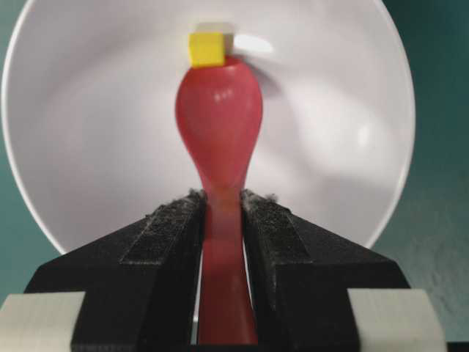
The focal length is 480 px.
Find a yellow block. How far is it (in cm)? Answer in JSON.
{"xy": [206, 45], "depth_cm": 20.6}
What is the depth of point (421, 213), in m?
0.250
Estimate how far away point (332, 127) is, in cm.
21.7
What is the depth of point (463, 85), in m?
0.235
